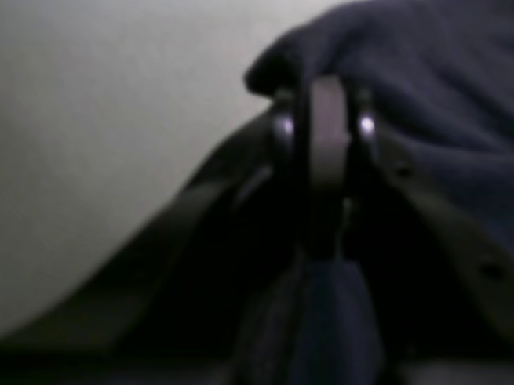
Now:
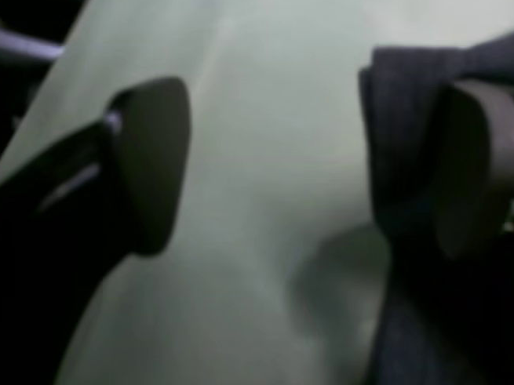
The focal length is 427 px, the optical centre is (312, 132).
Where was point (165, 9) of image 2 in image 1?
out of view
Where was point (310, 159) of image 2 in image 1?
out of view
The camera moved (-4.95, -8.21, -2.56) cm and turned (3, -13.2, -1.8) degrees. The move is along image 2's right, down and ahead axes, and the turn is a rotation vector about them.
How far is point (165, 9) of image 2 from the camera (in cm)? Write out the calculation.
Same point in image 1: out of view, so can't triangulate
Depth by eye: about 28.2 cm
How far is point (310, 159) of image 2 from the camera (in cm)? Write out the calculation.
Same point in image 1: out of view, so can't triangulate
Depth by eye: about 23.8 cm
